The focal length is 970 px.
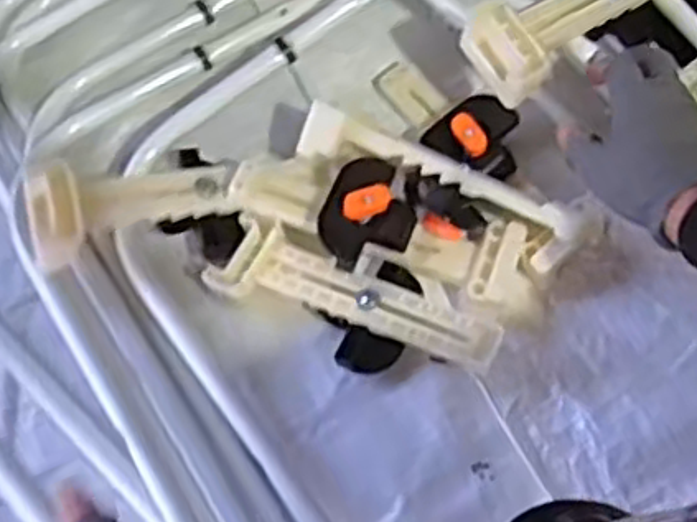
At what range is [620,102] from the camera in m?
0.583

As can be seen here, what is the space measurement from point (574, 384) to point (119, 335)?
301 millimetres

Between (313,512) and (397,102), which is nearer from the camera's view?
(313,512)

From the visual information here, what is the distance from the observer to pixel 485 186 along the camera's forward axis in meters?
0.639

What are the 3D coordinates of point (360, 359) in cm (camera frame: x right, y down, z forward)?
(1.0, 6.3, 64.8)

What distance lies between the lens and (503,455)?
25.10 inches

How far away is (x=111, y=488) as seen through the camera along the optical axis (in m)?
0.675

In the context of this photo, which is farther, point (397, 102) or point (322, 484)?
point (397, 102)

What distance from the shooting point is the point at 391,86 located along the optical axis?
737 millimetres

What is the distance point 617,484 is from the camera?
24.54 inches

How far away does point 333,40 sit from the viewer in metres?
0.752

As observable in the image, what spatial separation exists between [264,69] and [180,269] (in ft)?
0.497

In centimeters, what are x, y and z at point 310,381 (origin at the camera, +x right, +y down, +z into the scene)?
(-2.2, 8.0, 68.3)

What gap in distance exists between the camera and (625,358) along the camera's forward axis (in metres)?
0.649

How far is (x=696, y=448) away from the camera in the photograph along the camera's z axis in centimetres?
62.5

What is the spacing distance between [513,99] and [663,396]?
222 millimetres

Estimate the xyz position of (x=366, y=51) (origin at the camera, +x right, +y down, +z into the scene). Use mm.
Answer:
(15, -161, 749)

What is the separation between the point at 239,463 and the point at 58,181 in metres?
0.213

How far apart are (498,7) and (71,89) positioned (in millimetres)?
317

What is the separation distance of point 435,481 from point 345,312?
0.409 feet

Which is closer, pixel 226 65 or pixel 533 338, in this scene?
pixel 533 338
